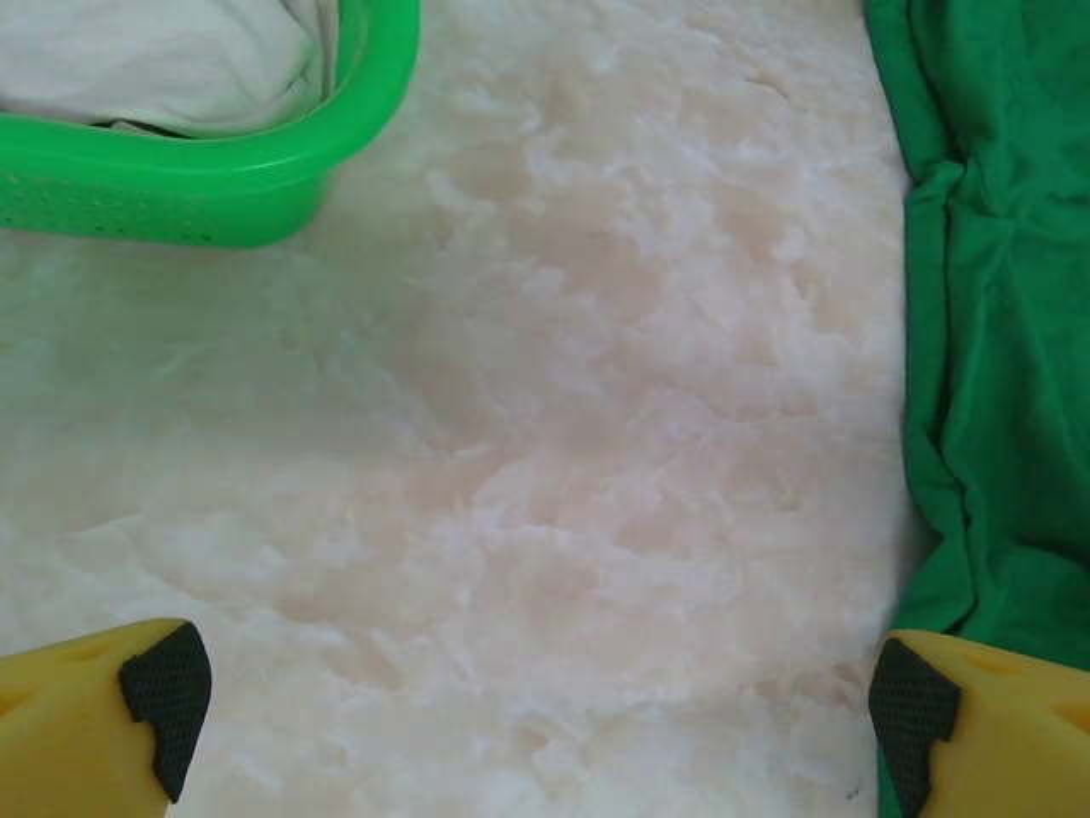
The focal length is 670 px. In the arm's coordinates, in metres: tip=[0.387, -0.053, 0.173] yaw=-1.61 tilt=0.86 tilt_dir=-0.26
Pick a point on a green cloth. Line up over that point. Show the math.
Green cloth: at (985, 77)
Going straight down, the gripper lands at: (425, 672)
Gap right in the picture ≈ 0.276 m
Gap up in the picture ≈ 0.305 m
Picture right, in the arm's axes = (cos(yaw), sin(yaw)) = (cos(-1.61), sin(-1.61)) = (-0.039, -0.999)
Picture up, in the arm's axes = (-sin(yaw), cos(yaw)) = (0.999, -0.039)
Move = gap right × picture right + gap up × picture up = 0.276 × (-0.039, -0.999) + 0.305 × (0.999, -0.039) = (0.294, -0.288) m
Goal = tip + move = (0.387, -0.053) + (0.294, -0.288) = (0.681, -0.341) m
Distance to move = √(0.294² + (-0.288)²) = 0.412 m
Lined up to begin with (within 0.02 m)? 0.412 ≥ 0.02, so no
